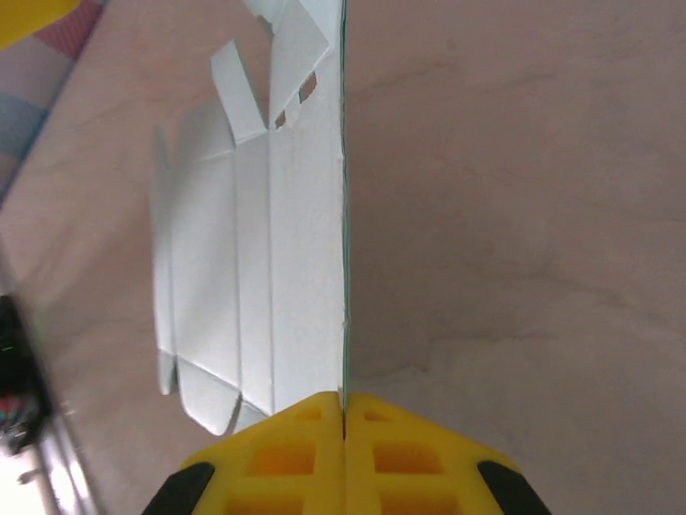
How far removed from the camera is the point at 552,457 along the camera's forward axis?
0.192 meters

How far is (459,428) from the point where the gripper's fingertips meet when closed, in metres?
0.147

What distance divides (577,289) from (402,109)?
153 millimetres

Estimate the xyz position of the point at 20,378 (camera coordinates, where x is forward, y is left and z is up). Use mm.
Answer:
(449, 341, -128)

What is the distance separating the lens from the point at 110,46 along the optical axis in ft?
1.727

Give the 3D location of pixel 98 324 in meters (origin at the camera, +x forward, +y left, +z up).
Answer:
(0.412, 0.236, -0.065)

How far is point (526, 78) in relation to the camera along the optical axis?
0.236 meters

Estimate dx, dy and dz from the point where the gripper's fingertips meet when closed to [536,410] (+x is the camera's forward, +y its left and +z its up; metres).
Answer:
(0.107, -0.093, -0.037)

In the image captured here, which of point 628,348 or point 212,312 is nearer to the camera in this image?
point 628,348

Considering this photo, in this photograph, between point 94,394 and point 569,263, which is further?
point 94,394

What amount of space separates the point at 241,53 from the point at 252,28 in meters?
0.028

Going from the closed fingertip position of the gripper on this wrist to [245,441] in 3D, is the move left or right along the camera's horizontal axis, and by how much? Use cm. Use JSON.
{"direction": "left", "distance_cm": 1.7}

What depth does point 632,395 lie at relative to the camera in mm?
181

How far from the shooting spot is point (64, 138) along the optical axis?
0.544 metres

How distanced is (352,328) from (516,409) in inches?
4.01

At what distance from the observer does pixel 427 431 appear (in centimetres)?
7.3

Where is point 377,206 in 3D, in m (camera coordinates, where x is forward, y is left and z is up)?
(0.270, -0.026, 0.034)

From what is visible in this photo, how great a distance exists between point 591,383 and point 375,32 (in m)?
0.261

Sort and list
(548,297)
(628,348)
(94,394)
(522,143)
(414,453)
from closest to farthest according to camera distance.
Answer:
1. (414,453)
2. (628,348)
3. (548,297)
4. (522,143)
5. (94,394)

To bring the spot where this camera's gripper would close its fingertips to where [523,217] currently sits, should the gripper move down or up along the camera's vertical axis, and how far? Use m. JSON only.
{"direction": "up", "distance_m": 0.057}

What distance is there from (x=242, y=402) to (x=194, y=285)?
9.8 centimetres

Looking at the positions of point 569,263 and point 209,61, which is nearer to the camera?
point 569,263

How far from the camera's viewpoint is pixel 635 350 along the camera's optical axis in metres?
0.184

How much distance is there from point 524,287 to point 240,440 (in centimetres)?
18.2

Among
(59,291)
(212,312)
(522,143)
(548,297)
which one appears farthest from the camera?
(59,291)

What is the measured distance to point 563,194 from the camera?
0.213 metres

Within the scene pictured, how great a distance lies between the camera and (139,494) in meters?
0.331
